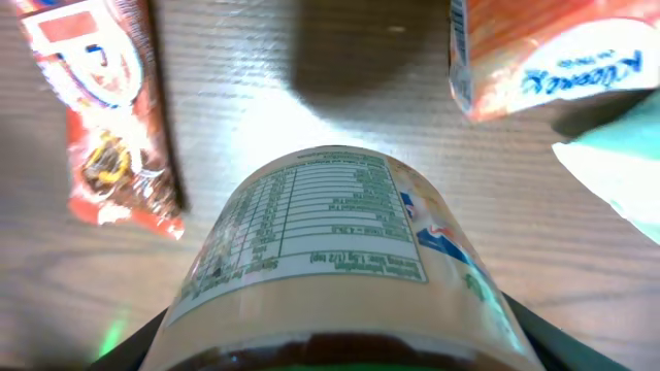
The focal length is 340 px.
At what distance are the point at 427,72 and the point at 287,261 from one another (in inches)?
3.75

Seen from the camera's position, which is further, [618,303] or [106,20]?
[618,303]

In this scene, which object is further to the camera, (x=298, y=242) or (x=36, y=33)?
(x=36, y=33)

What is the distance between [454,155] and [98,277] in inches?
9.06

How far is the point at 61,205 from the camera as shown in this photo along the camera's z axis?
179 mm

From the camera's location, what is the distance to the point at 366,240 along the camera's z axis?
6.4cm

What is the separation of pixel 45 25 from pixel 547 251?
0.235 m

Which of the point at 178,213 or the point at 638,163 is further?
the point at 178,213

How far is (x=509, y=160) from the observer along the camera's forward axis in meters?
0.144

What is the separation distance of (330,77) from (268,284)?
0.092 m

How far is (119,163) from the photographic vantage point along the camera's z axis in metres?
0.136

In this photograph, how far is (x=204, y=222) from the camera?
0.179 m

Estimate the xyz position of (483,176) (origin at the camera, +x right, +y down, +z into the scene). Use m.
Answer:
(0.070, -0.003, 0.150)

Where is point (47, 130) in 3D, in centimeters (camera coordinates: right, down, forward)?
(-12.6, -2.4, 15.0)

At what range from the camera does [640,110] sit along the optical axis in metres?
0.123

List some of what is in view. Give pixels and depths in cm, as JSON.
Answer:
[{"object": "orange tissue packet", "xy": [547, 52], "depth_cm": 8.7}, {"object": "jar", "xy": [330, 237], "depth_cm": 6.4}]

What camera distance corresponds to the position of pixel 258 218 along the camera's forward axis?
0.073m

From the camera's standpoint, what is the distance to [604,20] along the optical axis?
81mm
